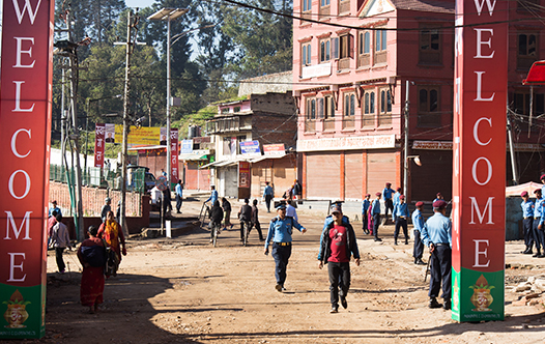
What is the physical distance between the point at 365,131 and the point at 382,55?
4.55 meters

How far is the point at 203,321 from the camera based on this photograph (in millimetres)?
11679

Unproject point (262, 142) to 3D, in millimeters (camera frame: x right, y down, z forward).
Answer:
(-753, -2279, 53709)

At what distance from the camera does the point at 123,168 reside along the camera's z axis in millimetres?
28440

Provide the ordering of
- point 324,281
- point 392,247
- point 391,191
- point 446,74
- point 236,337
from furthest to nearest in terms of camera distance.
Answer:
point 446,74
point 391,191
point 392,247
point 324,281
point 236,337

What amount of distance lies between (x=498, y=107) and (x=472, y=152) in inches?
32.4

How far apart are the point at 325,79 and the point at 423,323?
33348mm

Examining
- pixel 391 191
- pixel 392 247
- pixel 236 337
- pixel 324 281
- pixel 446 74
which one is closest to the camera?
pixel 236 337

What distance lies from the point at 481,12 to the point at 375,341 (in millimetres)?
5282

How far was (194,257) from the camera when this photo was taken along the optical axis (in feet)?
72.3

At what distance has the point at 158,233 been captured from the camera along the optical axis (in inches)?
1176

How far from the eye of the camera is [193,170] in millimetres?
64921

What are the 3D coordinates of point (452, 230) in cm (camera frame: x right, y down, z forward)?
(293, 95, 1140)

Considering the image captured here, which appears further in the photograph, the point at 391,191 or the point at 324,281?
the point at 391,191

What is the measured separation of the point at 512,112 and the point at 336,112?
1036 centimetres

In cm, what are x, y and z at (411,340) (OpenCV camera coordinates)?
(200, 242, 1015)

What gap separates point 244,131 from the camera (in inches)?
2142

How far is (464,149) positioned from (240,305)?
516 cm

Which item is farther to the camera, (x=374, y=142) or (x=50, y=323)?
(x=374, y=142)

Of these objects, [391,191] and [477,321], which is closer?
[477,321]

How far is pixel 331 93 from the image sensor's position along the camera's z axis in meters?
43.4

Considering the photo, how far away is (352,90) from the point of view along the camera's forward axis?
137 ft

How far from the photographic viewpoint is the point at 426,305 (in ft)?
42.7
